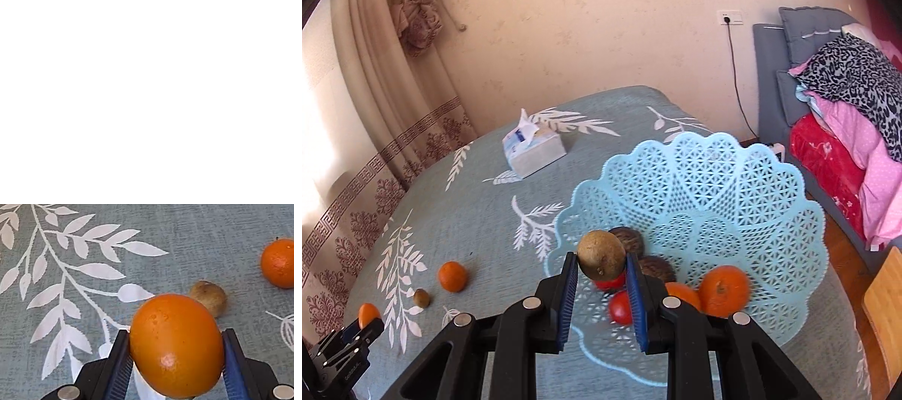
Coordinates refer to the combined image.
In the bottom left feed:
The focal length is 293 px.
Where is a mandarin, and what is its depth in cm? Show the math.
Pixel: (285, 262)
Opposite edges: (285, 237), (285, 289)
Size in the image = 289 - 237 = 52 px
Real size ≈ 4.0 cm
Distance from the camera = focal length × real size / size in the image = 293 × 4.0 / 52 = 22.5 cm
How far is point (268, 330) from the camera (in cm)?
19.6
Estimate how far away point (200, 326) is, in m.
0.108
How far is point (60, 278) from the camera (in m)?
0.243
